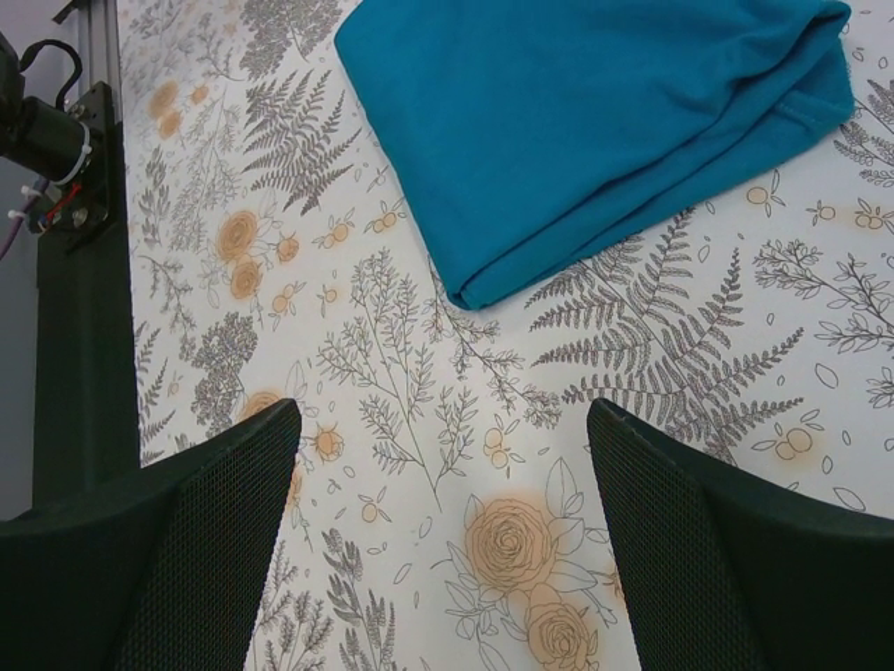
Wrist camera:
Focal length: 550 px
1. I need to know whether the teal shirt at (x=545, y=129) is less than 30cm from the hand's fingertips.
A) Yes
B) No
A)
